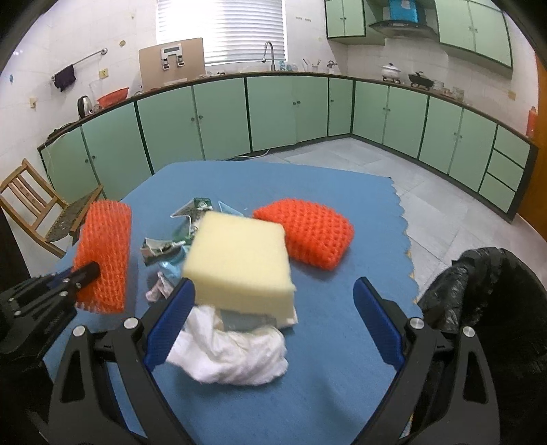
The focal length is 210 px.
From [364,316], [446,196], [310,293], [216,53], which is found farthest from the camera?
[216,53]

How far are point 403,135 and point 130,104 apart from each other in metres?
2.417

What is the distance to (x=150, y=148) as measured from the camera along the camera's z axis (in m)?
1.285

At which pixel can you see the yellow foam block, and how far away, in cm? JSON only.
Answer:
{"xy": [239, 260], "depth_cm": 14.7}

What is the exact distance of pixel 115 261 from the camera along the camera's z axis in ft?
0.534

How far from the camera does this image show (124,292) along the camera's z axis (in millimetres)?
156

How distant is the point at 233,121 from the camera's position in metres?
1.537

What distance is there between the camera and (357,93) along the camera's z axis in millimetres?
1943

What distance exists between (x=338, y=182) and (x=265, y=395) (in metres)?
0.354

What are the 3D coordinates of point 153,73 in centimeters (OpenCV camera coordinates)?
(-95.2, -118.0, 111.5)

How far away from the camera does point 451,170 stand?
138.5 cm

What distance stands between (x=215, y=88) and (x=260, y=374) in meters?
1.693

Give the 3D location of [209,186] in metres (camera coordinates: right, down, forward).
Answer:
(-0.130, -0.074, 0.396)

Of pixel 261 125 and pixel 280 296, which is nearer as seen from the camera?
pixel 280 296

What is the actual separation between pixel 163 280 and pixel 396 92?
2340mm

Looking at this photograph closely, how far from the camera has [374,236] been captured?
0.856 feet

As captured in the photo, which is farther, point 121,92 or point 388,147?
point 388,147

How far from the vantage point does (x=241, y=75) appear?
134.1 centimetres
